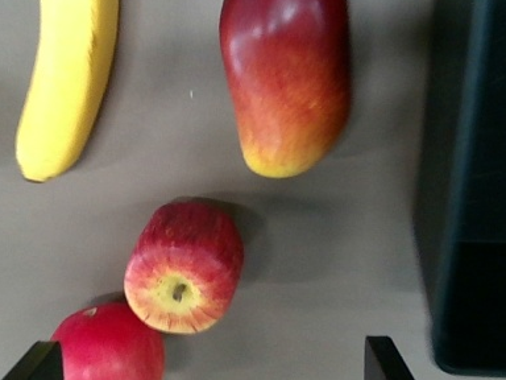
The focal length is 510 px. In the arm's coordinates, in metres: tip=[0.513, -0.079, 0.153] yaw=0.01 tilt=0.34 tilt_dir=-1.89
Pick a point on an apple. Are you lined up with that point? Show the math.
Apple: at (182, 264)
Going straight down, the gripper lands at: (260, 155)
Gap right in the image ≈ -0.037 m
Gap up in the image ≈ -0.039 m
Image right, in the arm's axes = (cos(yaw), sin(yaw)) = (cos(0.01), sin(0.01)) = (1.000, 0.010)
Image up, in the arm's axes = (-sin(yaw), cos(yaw)) = (-0.010, 1.000)
Move = gap right × image right + gap up × image up = -0.037 × (1.000, 0.010) + (-0.039) × (-0.010, 1.000) = (-0.037, -0.039) m
New position = tip + move = (0.513, -0.079) + (-0.037, -0.039) = (0.476, -0.118) m
Length of the move = √((-0.037)² + (-0.039)²) = 0.054 m
Lined up (within 0.02 m)? 0.054 ≥ 0.02, so no
